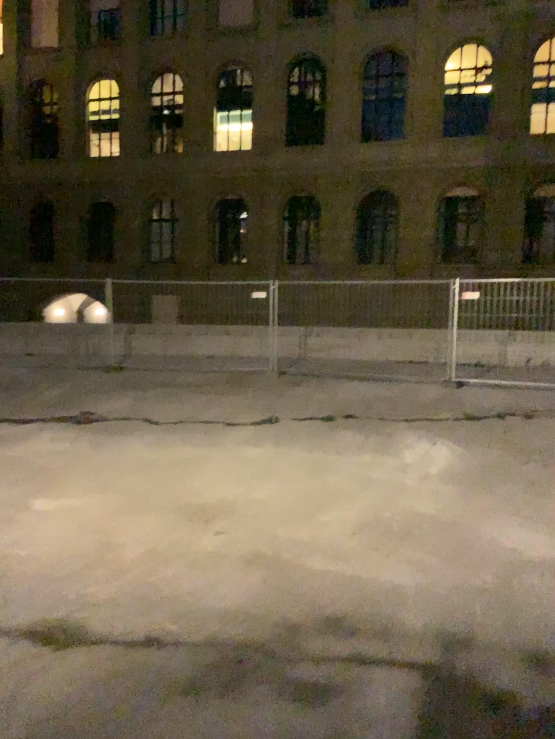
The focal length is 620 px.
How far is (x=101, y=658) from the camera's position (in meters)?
2.77

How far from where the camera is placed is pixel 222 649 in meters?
2.83

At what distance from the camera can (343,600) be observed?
3287 mm

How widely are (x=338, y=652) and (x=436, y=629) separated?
20.7 inches

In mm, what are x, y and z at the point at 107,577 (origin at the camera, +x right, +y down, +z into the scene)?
(-979, 1250, 3582)

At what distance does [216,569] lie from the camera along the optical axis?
12.1 ft

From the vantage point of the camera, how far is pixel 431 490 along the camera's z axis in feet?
16.2

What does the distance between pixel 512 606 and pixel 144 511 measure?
2646mm

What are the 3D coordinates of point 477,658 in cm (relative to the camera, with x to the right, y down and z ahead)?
(88, 130, 272)

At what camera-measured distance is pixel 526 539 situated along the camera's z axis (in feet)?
13.2

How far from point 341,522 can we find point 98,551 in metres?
1.68

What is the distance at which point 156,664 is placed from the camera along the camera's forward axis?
2723 mm

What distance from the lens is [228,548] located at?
13.1ft

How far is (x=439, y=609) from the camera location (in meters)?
3.18

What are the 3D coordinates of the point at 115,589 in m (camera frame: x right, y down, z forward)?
(-0.89, 1.26, 3.44)
